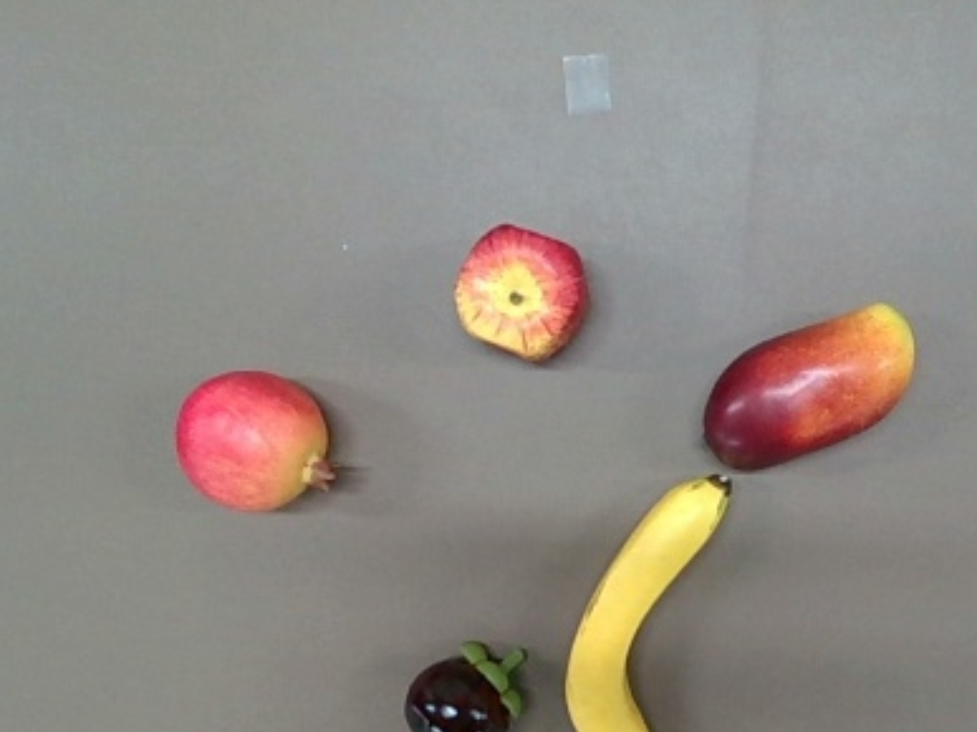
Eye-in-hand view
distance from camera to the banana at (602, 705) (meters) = 0.56
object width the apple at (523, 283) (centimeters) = 7
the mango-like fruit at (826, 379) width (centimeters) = 6
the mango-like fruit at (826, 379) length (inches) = 4
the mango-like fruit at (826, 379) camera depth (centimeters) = 50
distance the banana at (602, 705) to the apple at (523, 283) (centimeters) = 24
